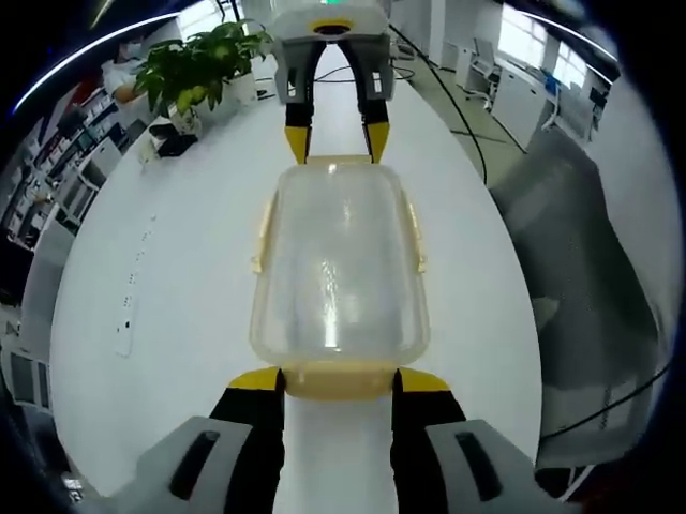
I'm trying to tell which is farther from the camera, the end latch near column 341, row 382 or the white table near column 182, row 321. -> the white table
In this picture, how far from the camera is the spot at column 368, row 413? No need to be exact. -> ~7 inches
Report the depth value at the spot at column 331, row 396. No need to be exact. -> ~4 inches
